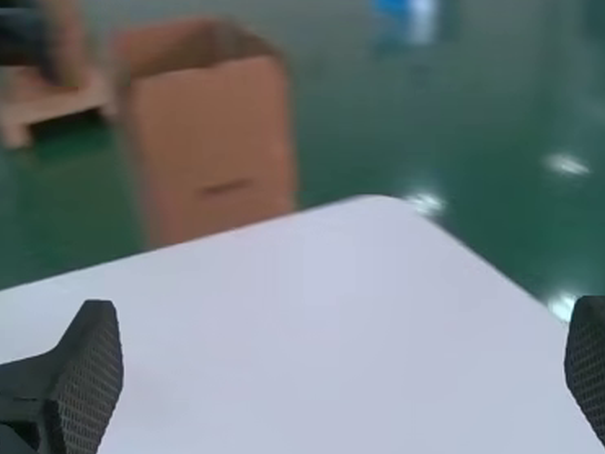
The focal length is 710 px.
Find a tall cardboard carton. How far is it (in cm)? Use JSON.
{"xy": [207, 123], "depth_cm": 122.4}
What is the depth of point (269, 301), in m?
0.788
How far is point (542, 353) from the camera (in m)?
0.675
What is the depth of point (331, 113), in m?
3.162
